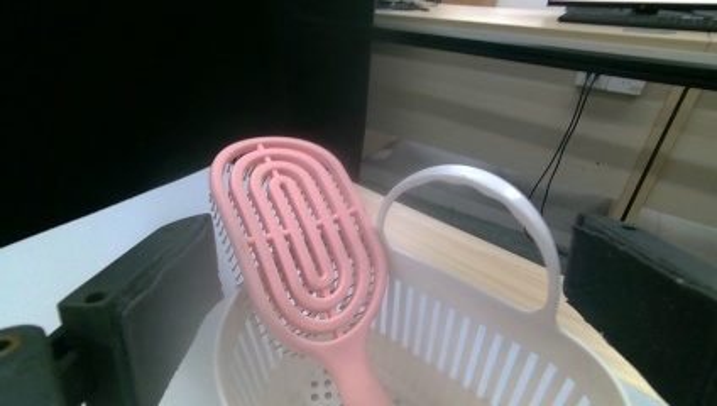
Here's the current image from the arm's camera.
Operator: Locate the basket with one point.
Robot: (x=474, y=356)
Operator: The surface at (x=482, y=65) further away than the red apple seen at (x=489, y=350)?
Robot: Not in this picture
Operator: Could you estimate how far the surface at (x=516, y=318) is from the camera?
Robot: About 16.1 cm
